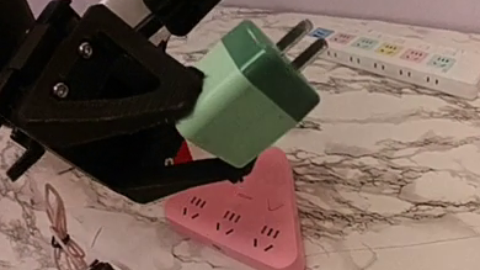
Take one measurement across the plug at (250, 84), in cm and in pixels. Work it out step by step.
Actual size ≈ 4.3 cm
Edge pixels: (215, 47), (292, 128)
Size in pixels = sqrt((292 - 215)^2 + (128 - 47)^2) = 112 px
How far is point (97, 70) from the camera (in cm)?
17.3
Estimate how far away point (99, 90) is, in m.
0.175
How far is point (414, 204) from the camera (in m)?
0.398
